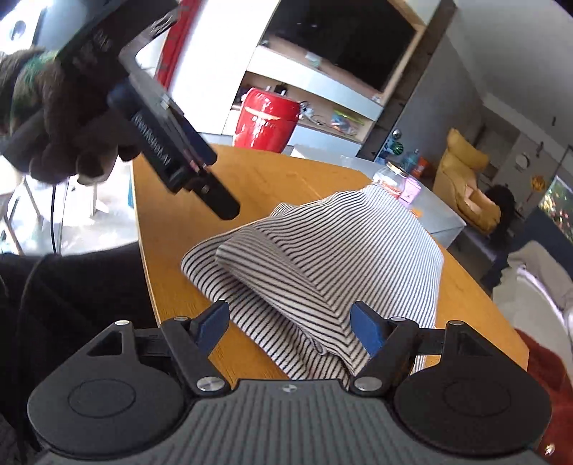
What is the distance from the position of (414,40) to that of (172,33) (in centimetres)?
250.0

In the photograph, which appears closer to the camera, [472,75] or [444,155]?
[444,155]

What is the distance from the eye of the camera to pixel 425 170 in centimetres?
451.8

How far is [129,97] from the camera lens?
0.105 meters

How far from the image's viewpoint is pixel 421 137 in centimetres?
365.6

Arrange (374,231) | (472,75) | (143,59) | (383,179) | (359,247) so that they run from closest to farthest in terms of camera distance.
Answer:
1. (359,247)
2. (374,231)
3. (383,179)
4. (143,59)
5. (472,75)

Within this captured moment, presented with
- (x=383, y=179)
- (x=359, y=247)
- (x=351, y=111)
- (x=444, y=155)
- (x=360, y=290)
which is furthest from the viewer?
(x=351, y=111)

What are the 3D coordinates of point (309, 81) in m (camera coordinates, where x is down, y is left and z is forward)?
(-1.435, -0.177, 2.059)

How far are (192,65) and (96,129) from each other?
6.169ft

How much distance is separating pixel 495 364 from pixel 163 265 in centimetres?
20.8

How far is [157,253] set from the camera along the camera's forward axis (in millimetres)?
197

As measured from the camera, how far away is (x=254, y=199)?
32.4 centimetres

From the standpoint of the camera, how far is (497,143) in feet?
14.838

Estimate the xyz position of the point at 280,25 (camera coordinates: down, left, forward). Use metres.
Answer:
(-1.692, 0.067, 1.560)

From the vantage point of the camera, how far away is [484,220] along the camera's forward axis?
6.465ft

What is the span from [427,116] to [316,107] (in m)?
2.032

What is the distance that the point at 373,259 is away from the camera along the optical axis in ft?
0.834

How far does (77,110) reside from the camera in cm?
11.0

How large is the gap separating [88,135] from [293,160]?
1.361ft

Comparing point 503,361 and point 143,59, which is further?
point 143,59

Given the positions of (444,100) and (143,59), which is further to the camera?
(444,100)

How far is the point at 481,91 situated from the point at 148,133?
5.891m

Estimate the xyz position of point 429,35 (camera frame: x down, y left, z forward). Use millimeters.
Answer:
(-2461, -1657, 2111)
